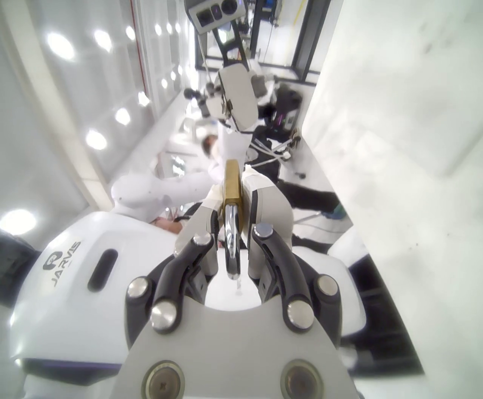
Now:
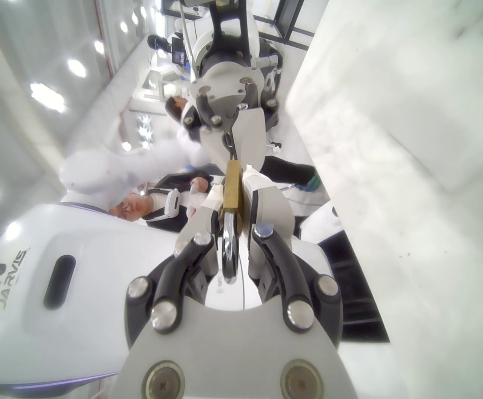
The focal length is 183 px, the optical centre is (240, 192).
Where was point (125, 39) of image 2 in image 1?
[164, 93]
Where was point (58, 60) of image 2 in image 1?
[109, 111]
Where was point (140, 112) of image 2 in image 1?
[174, 154]
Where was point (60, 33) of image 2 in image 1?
[111, 89]
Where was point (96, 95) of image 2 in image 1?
[138, 139]
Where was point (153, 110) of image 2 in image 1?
[186, 152]
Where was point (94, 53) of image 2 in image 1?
[138, 105]
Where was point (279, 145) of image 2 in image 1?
[304, 175]
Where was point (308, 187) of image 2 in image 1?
[335, 215]
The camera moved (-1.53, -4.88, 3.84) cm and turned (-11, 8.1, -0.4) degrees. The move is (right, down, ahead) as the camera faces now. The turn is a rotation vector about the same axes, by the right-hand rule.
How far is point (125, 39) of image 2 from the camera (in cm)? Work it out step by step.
In image 1: (164, 93)
Lens distortion: too large to triangulate
Depth ≈ 399.9 cm
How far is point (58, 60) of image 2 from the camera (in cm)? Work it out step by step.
In image 1: (109, 111)
Lens distortion: too large to triangulate
Depth ≈ 287.9 cm
